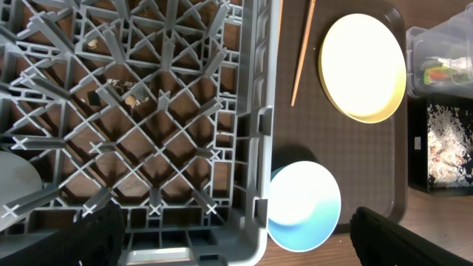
Report the distance the dish rack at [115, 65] lies ahead of the fingertips along the gripper's heading.
Approximately 22.3cm.
Report the distance the yellow plate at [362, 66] lies ahead of the fingertips along the gripper's heading.
Approximately 35.6cm.
Report the distance the light blue bowl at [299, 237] lies ahead of the fingertips along the gripper's heading.
Approximately 16.5cm.
Tell me the sideways distance I'd have to cover to line up with the light blue bowl.
8.6cm to the right.
Please state the horizontal and vertical adjustment that aligns the gripper's axis with the dish rack.
14.8cm to the left, 1.9cm up.
how much left or right till im lined up with the yellow plate
21.7cm to the right.
